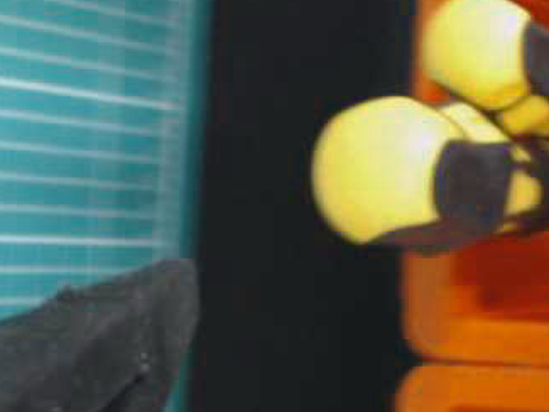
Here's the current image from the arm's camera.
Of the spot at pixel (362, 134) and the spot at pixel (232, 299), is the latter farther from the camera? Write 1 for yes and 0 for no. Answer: 1
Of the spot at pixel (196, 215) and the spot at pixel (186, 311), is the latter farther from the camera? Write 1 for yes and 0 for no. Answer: 0
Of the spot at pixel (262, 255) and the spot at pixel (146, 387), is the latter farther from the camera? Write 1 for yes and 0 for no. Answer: 0
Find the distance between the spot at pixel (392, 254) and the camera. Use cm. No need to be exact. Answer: 49 centimetres
